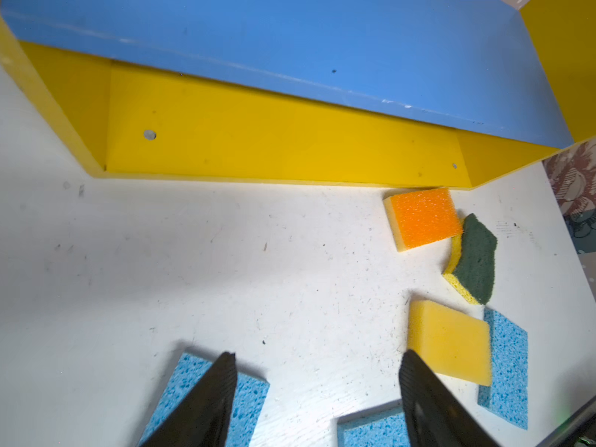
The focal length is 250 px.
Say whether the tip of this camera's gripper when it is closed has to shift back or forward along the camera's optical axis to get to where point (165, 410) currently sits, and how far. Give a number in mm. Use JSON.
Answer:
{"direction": "forward", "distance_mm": 93}

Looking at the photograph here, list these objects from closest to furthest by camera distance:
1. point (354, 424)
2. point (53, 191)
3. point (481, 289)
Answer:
point (53, 191) < point (354, 424) < point (481, 289)

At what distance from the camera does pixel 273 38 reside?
0.15 metres

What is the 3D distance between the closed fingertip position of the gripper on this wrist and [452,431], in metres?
0.05

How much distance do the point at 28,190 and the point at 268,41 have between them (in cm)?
21.4

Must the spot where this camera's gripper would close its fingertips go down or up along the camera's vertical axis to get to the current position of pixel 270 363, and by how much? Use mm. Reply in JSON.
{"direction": "down", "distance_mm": 72}

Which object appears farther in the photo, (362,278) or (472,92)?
(362,278)

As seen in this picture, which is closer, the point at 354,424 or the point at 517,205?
the point at 354,424

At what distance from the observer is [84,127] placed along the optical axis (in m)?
0.18

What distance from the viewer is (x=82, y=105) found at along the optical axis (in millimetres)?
177

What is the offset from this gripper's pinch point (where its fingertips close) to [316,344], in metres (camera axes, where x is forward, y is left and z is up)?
(0.160, -0.012, -0.066)

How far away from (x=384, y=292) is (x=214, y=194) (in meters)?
0.22

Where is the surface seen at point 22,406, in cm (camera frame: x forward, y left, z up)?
(18.0, 17.8, -11.2)

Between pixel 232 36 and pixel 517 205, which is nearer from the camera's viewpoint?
pixel 232 36

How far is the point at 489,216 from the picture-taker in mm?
417

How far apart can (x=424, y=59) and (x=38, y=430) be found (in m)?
0.38

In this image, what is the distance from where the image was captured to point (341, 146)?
32.1 cm

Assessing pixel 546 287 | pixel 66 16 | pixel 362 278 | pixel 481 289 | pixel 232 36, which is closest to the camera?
pixel 66 16

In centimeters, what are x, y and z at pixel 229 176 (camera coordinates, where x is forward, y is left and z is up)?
(25.8, 6.8, 4.5)

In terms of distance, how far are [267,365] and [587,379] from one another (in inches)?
22.37

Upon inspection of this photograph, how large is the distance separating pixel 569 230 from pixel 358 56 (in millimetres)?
728

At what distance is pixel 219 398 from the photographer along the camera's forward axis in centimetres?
8.3

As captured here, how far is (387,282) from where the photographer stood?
30.6cm

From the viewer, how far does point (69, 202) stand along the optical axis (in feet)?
0.71

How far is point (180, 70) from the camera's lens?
0.13 m

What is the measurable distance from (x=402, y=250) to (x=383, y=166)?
4.37 inches

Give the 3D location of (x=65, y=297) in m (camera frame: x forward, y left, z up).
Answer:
(0.201, 0.171, -0.051)
